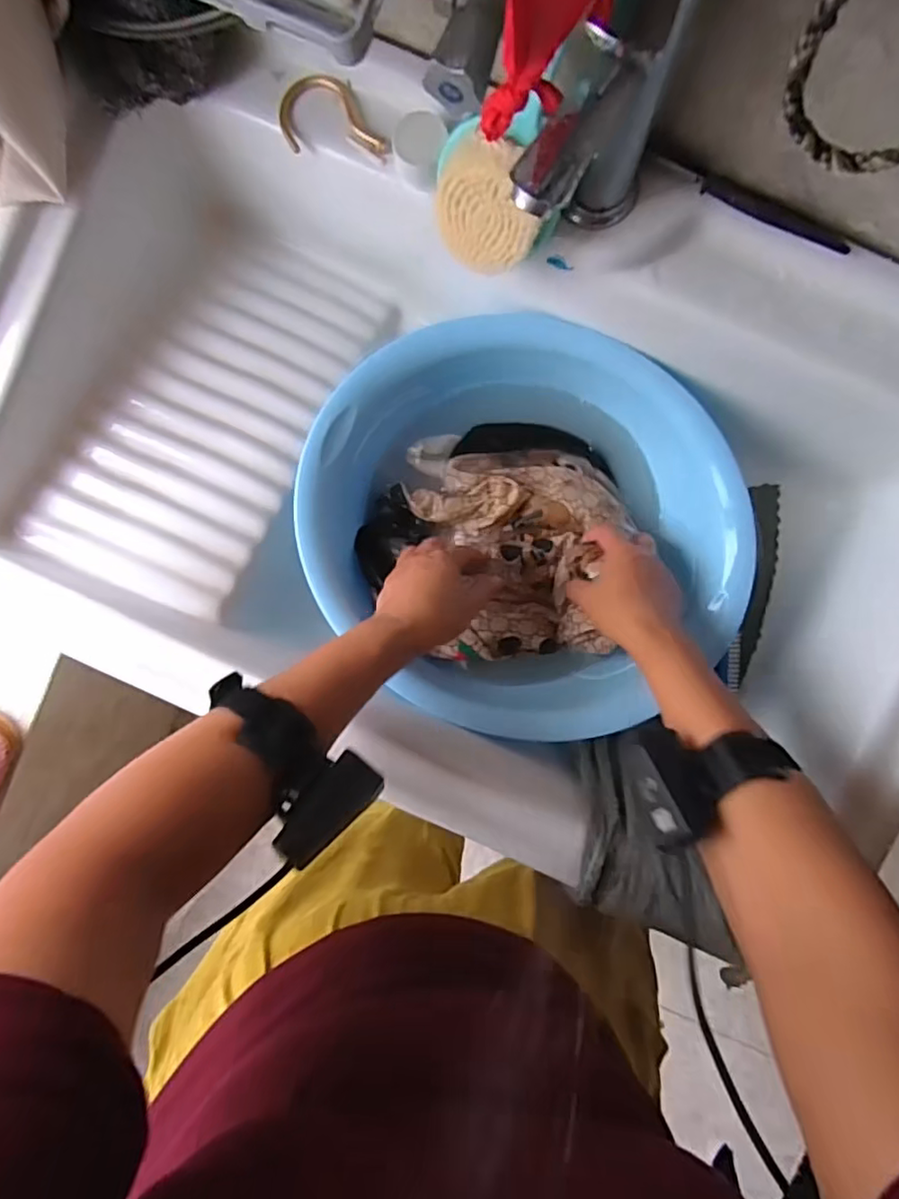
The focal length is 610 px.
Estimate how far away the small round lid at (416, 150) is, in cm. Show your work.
Endpoints: (420, 110), (420, 190)
True span ≈ 5.7 cm
Apparent span = 190 - 110 = 80 px
Depth = focal length · true span / apparent span = 610 · 5.7 / 80 = 43.5 cm
